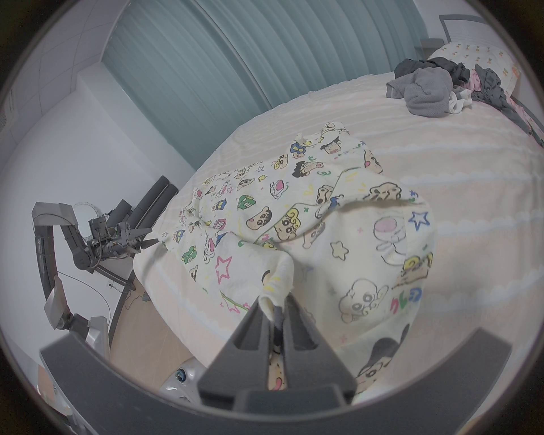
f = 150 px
Prompt: Estimate the camera's range to the spot at pixel (209, 331). (in centimetres)
Response: 15.8 centimetres

Prompt: For this image, is the camera closer to the spot at pixel (361, 236) or not, when compared with the spot at pixel (180, 108)? Yes or no?
Response: yes

Prompt: The spot at pixel (186, 164) is how far from the camera (centimetres)?
Response: 210.3 centimetres

Prompt: Give me the range from the camera to the spot at pixel (167, 232). (in centimetres)
Response: 40.4 centimetres

Prompt: How far from the camera would you say the spot at pixel (269, 131) is (centimetres)?
Response: 59.9 centimetres

